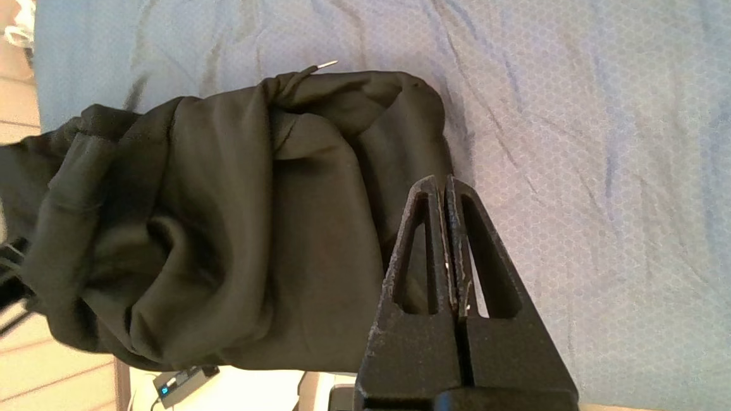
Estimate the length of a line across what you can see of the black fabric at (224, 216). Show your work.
Actual size ≈ 25.9 cm
Opposite edges: (223, 364), (226, 93)
Apparent size = √((226 - 223)² + (364 - 93)²) = 271 px
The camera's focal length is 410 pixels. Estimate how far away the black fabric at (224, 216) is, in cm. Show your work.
Distance = focal length × actual size / apparent size = 410 × 25.9 / 271 = 39.2 cm
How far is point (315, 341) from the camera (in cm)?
36.9
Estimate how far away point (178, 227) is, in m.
0.38
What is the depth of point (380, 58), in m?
0.39
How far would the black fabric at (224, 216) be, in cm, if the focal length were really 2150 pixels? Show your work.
Distance = focal length × actual size / apparent size = 2150 × 25.9 / 271 = 205.5 cm
